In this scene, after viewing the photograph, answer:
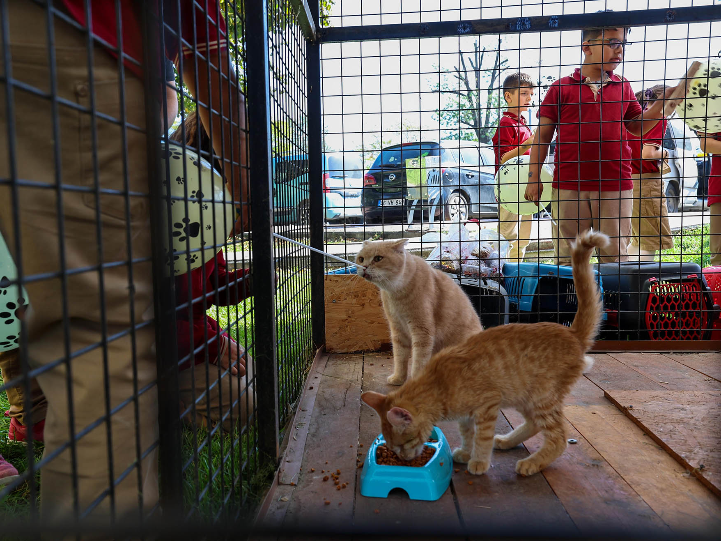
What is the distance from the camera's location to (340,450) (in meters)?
2.16

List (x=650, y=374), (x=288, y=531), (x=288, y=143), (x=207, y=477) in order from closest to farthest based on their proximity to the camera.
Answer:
(x=288, y=531)
(x=207, y=477)
(x=288, y=143)
(x=650, y=374)

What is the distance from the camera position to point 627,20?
10.8ft

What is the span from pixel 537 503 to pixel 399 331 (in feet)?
5.12

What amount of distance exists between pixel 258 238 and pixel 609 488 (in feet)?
5.02

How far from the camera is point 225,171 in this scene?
5.10ft

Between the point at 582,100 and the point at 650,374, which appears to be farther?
the point at 582,100

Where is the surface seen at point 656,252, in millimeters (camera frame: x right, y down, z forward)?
(2755, -173, 4832)

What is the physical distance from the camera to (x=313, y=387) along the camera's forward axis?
2.93 metres

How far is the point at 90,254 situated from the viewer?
983 mm

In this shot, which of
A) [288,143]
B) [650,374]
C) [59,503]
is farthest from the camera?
[650,374]

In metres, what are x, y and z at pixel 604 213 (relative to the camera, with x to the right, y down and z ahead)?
(1.83, -0.43, 3.87)

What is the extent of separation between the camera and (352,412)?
2.58 m

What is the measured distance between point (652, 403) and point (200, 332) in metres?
2.18

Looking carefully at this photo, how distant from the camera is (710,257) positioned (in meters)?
4.86

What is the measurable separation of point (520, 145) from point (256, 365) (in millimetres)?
2954

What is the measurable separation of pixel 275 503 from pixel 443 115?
6332 mm

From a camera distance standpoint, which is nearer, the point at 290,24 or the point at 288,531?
the point at 288,531

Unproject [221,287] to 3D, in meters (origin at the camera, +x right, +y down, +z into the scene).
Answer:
(-0.39, 0.05, 1.42)

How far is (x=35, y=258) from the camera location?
95 cm

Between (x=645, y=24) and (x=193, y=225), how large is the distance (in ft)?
11.0

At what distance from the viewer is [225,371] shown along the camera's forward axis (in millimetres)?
1648

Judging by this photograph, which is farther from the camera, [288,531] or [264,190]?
[264,190]
